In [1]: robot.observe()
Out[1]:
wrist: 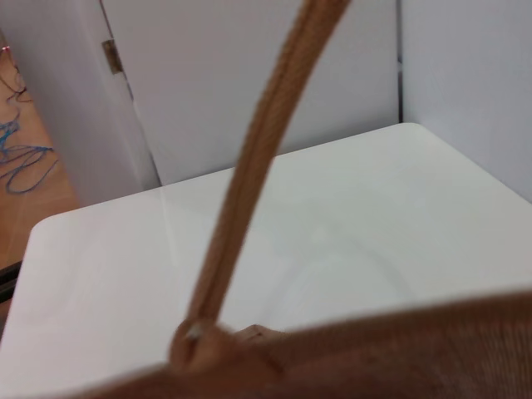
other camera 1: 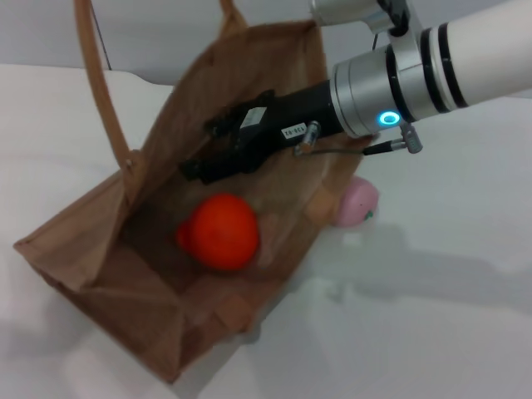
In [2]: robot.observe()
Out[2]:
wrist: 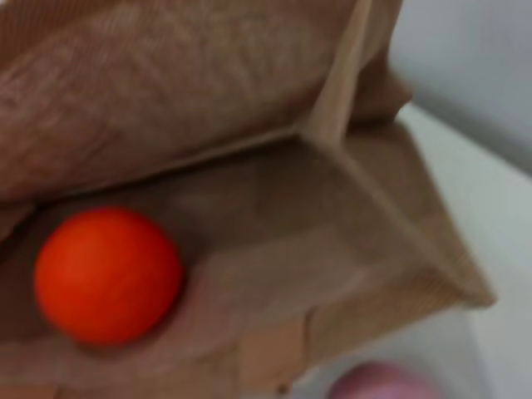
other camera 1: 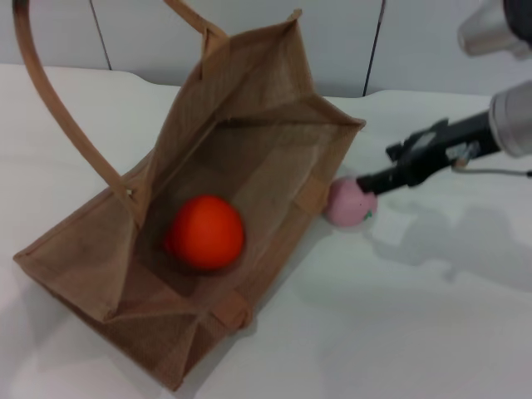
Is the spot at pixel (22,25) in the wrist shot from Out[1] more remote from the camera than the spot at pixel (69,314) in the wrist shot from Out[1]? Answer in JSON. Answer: {"value": true}
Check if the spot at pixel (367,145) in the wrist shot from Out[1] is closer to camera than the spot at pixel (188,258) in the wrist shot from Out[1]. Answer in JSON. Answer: {"value": false}
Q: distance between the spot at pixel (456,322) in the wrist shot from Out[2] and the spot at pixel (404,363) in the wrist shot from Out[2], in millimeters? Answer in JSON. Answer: {"value_mm": 42}
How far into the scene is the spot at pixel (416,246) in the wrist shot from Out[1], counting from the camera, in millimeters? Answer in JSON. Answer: {"value_mm": 531}
